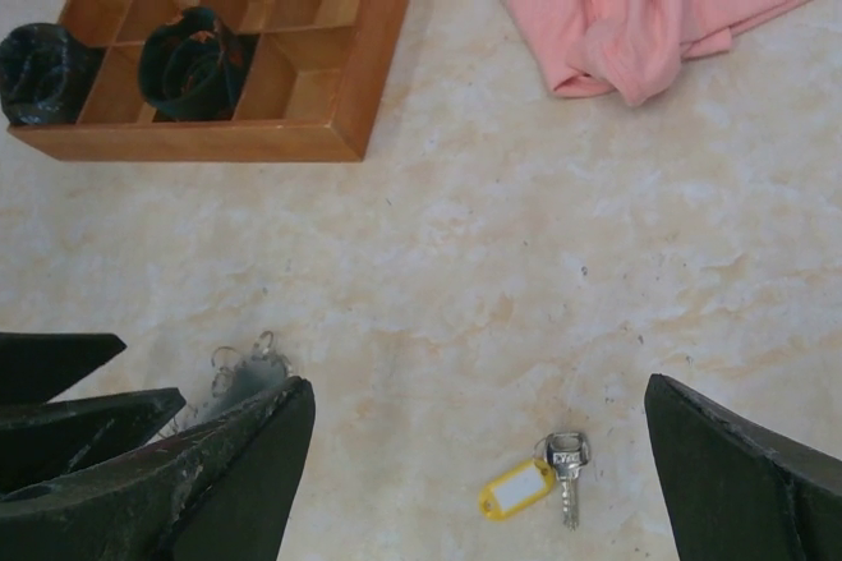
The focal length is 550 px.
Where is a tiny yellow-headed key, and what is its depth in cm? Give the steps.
Pixel: (523, 486)
Edges: (481, 511), (551, 469)
Apparent size = √((551 − 481)² + (511 − 469)²) = 82 px
True size ≈ 4.8 cm
Depth = focal length × true size ÷ apparent size = 550 × 4.8 ÷ 82 = 32.2 cm
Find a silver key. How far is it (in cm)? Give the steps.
Pixel: (567, 444)
Edges: (567, 432), (567, 527)
Apparent size = 527 − 432 = 95 px
True size ≈ 5.2 cm
Depth = focal length × true size ÷ apparent size = 550 × 5.2 ÷ 95 = 30.1 cm
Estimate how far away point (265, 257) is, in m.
0.426
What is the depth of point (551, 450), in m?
0.320
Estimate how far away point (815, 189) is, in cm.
32.5
